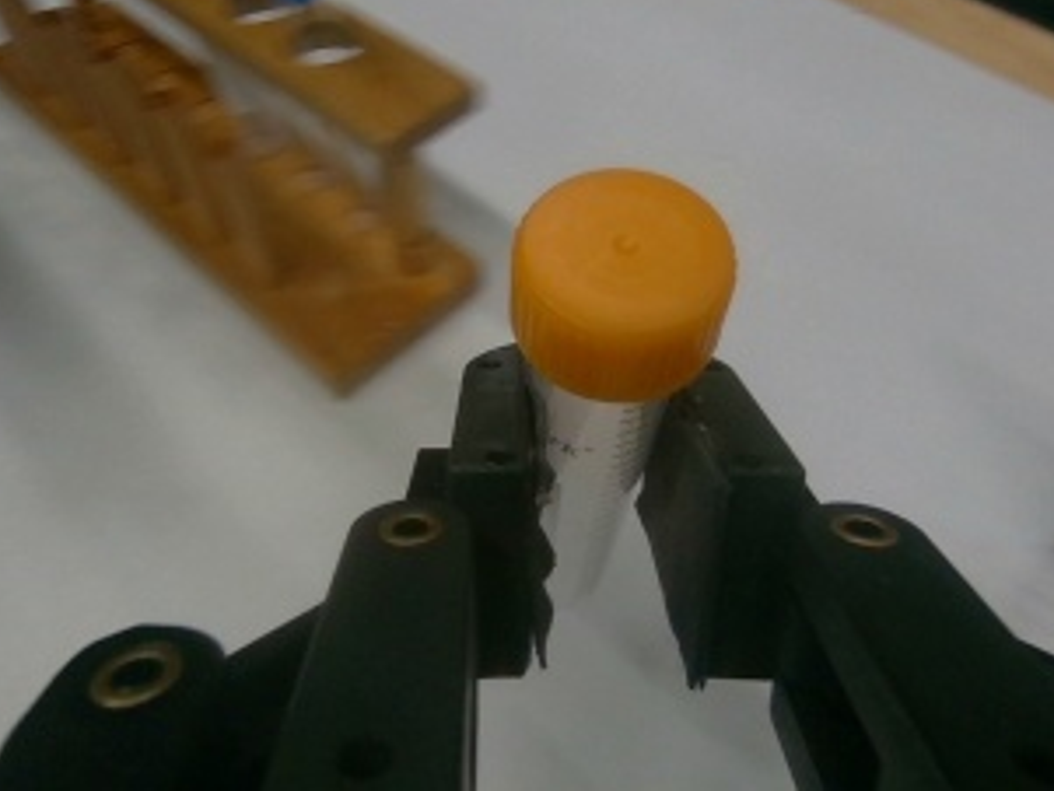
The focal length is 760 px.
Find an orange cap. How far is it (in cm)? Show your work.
Pixel: (625, 250)
Edge pixels: (623, 169), (623, 400)
Apparent size = 400 − 169 = 231 px
Actual size ≈ 1.8 cm
Distance = focal length × actual size / apparent size = 760 × 1.8 / 231 = 5.9 cm
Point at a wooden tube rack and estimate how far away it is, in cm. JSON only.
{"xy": [313, 239], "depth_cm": 26.7}
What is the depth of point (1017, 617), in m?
0.213
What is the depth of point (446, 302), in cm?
25.9
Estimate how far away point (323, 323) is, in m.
0.246
